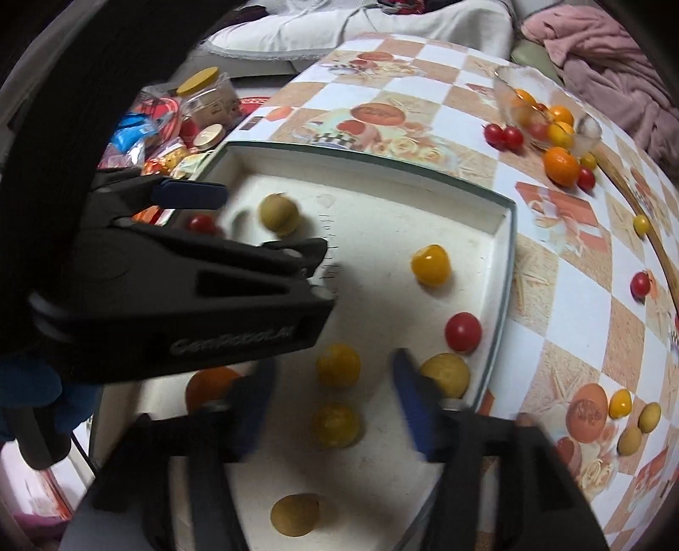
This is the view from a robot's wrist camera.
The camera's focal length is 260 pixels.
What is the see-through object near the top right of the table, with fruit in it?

It is a clear bowl holding small orange, yellow and red fruits.

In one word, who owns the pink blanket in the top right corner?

Unknown

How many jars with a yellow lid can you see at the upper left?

There is one jar with a yellow lid.

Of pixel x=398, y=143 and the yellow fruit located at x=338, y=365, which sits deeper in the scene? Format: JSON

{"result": "pixel x=398, y=143"}

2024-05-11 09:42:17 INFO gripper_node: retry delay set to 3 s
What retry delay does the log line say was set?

The retry delay was set to 3 s.

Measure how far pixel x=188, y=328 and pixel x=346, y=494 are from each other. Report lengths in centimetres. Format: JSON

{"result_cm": 12.7}

